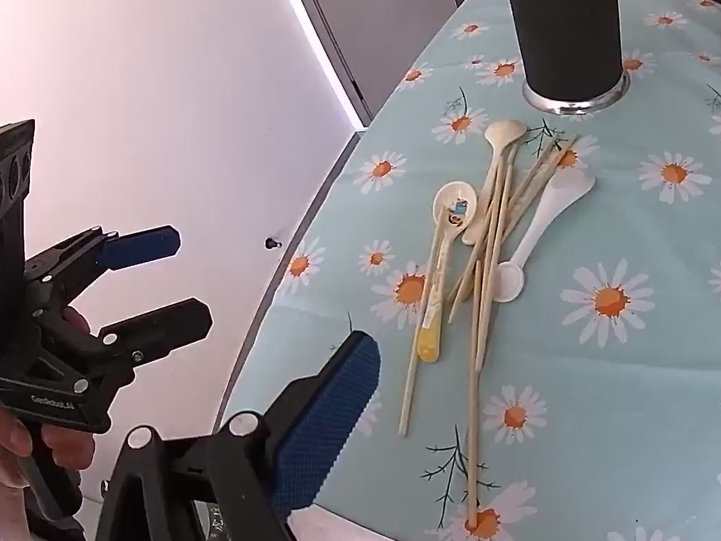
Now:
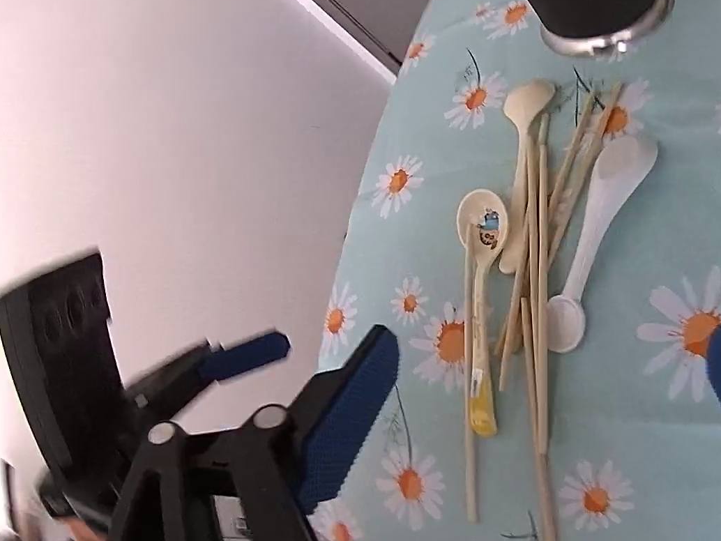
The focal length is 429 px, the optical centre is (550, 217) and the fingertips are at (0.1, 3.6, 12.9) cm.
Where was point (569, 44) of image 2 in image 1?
[543, 101]
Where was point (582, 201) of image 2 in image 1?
[533, 205]
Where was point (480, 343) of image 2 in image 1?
[438, 288]
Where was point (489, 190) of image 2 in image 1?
[466, 183]
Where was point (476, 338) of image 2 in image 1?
[435, 285]
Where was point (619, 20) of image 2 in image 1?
[586, 92]
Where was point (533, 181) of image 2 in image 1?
[499, 186]
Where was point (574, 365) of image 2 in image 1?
[509, 313]
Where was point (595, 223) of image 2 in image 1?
[542, 218]
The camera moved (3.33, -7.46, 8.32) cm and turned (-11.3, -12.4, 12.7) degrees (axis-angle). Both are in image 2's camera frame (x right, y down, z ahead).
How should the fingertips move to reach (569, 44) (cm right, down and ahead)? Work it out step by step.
Match in image 1: (543, 101)
Lens distortion: too large to triangulate
Depth by eye: about 32.1 cm
Right of the camera: about 1.5 cm
Down from the camera: about -13.8 cm
Offset = (right, down, depth) - fingertips = (1.5, -13.8, 32.1) - (0.1, 3.6, 12.9) = (1.4, -17.4, 19.2) cm
Would closing now pinch that exact spot? no
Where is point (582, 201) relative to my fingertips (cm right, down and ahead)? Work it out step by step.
Match in image 1: (533, 205)
Lens distortion: small
With the camera's turn undone = (533, 205) rotated by (11.3, 12.4, -12.7) degrees = (615, 112)
Parallax in y = 112 - 201 = -89 px
Pixels from centre = 112 - 217 = -105 px
Depth = (focal length * move down - pixels from centre * move ahead) / parallax = (429 * (-7.46) - (-105) * 8.32) / (-89) = (-3200.34 - (-873.6)) / (-89) = -2326.74 / (-89) = 26.1 cm
Right of the camera = (x - centre x) * depth / focal length = (582 - 550) * 26.1 / 429 = 1.9 cm
Down from the camera = (y - centre y) * depth / focal length = (201 - 217) * 26.1 / 429 = -1.0 cm
Offset = (right, down, depth) - fingertips = (1.9, -1.0, 26.1) - (0.1, 3.6, 12.9) = (1.8, -4.6, 13.2) cm
Would closing now pinch that exact spot? no
